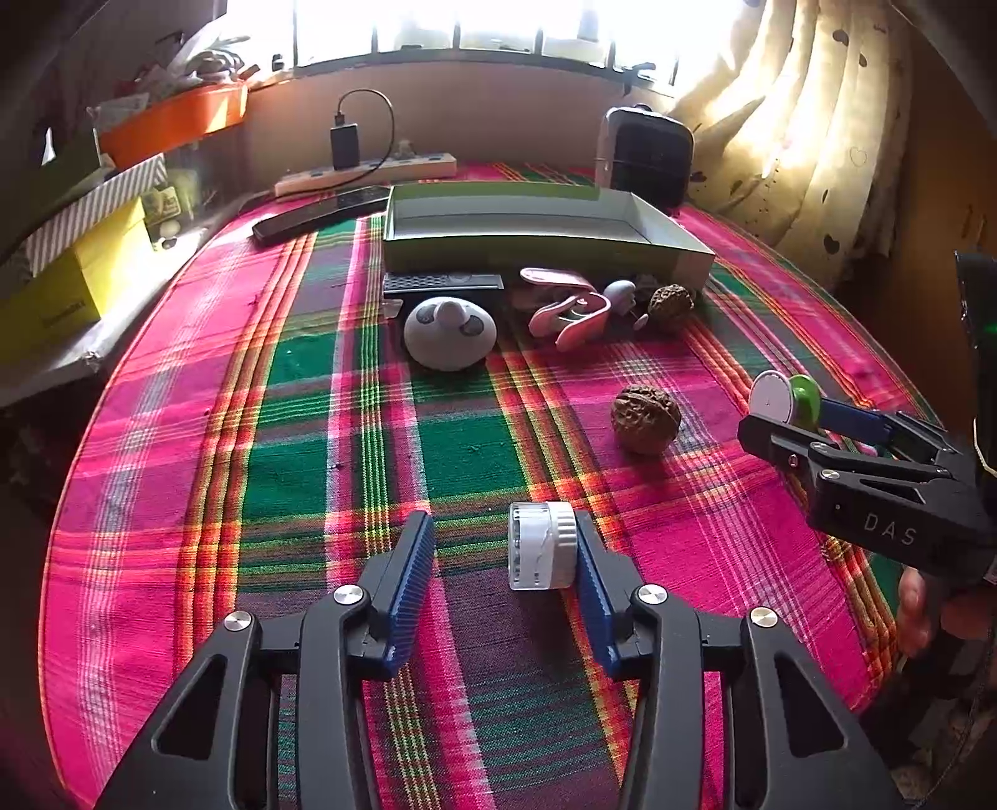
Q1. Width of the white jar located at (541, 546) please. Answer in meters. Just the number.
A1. 0.019

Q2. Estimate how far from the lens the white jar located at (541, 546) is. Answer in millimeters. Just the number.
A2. 101

